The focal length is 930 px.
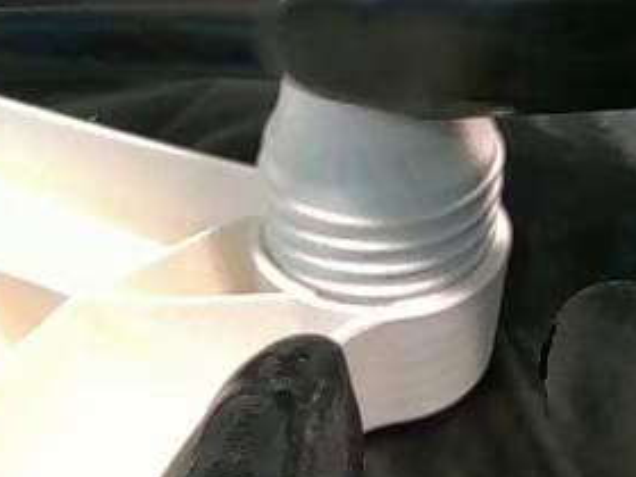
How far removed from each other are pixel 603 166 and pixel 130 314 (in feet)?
0.42

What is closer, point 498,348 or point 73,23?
point 498,348

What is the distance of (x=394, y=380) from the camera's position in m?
0.17

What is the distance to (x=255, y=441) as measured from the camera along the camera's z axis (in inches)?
2.86

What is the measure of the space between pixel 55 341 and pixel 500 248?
8.0cm

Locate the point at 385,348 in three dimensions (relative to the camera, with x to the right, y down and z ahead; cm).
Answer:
(1.2, 1.9, 16.2)

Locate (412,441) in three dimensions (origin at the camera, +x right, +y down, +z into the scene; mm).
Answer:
(18, 39, 176)

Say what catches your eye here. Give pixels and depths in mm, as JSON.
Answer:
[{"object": "round corner socket", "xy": [414, 332], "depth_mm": 162}]

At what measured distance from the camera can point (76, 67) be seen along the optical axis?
281 mm

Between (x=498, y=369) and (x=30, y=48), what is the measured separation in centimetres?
18.0

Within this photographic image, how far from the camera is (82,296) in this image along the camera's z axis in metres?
0.15

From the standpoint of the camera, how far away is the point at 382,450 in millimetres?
176

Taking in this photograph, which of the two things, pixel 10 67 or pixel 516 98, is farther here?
pixel 10 67

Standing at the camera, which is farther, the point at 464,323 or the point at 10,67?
the point at 10,67

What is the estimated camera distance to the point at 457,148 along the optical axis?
150 millimetres

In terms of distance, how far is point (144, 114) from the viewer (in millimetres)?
259

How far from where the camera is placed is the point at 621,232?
210mm

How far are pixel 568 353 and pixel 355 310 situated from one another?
0.06 m
